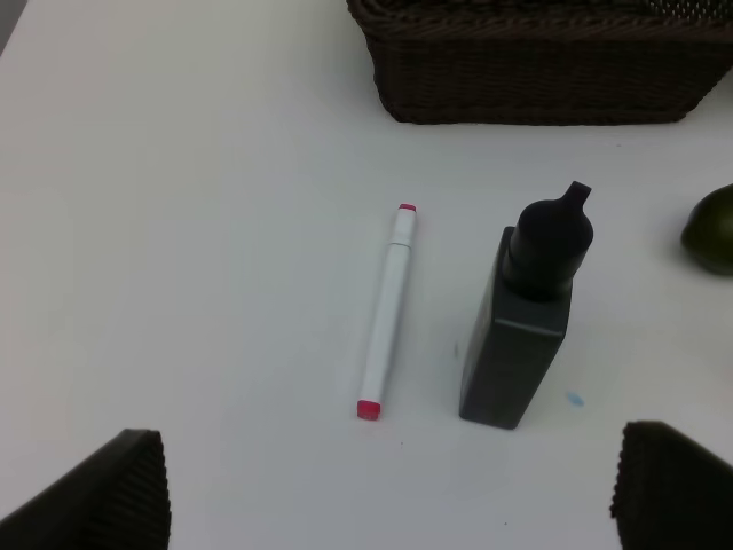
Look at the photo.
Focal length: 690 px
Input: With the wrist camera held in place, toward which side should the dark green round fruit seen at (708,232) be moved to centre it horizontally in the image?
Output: left
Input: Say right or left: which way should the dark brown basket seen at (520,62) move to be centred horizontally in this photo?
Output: left
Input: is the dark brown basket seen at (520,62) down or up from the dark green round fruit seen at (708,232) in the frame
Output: up
